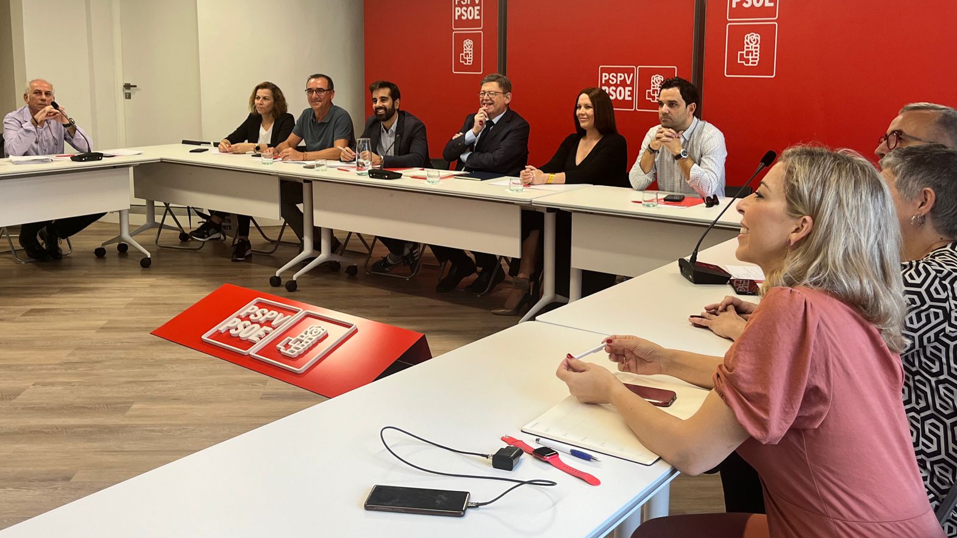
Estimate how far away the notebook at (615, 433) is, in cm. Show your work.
Opposite edges: (522, 430), (708, 392)
Real span parallel to the image plane ~ 36.6 cm
Span in pixels = sqrt((708 - 522)**2 + (430 - 392)**2) = 190 px
Focal length ~ 820 px
Distance from the camera = focal length * real span / span in pixels = 820 * 36.6 / 190 = 158.0 cm
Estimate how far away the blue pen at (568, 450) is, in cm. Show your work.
Opposite edges: (536, 439), (599, 460)
Real span parallel to the image plane ~ 12.1 cm
Span in pixels = sqrt((599 - 536)**2 + (460 - 439)**2) = 66 px
Distance from the camera = focal length * real span / span in pixels = 820 * 12.1 / 66 = 150.3 cm
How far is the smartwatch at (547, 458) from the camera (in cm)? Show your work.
Opposite edges: (505, 435), (600, 484)
Real span parallel to the image plane ~ 19.0 cm
Span in pixels = sqrt((600 - 505)**2 + (484 - 435)**2) = 107 px
Distance from the camera = focal length * real span / span in pixels = 820 * 19.0 / 107 = 145.6 cm
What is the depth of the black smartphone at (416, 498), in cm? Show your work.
Opposite edges: (366, 497), (468, 505)
Real span parallel to the image plane ~ 16.2 cm
Span in pixels = sqrt((468 - 366)**2 + (505 - 497)**2) = 102 px
Distance from the camera = focal length * real span / span in pixels = 820 * 16.2 / 102 = 130.2 cm
